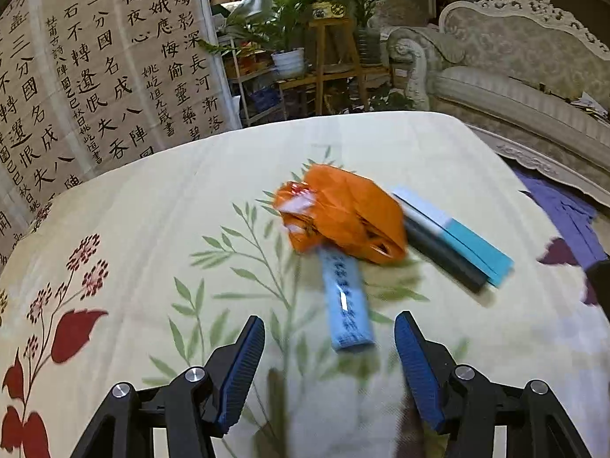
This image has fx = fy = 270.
Please, the length of the orange plastic bag at (338,206), in cm? No need to be exact. Reply in plain English.
Answer: It comes to about 8 cm.
Estimate the camera's range to the black tube at (434,248). (in cm) No need to be exact. Reply in plain English.
Answer: I'd say 16 cm.
To pick up the orange plastic bag at (338,206), how wide is it across, in cm? No need to be exact. Reply in plain English.
Answer: Around 4 cm across.
Camera distance of the orange plastic bag at (338,206), in cm? No need to be exact. Reply in plain English.
Answer: I'd say 14 cm.
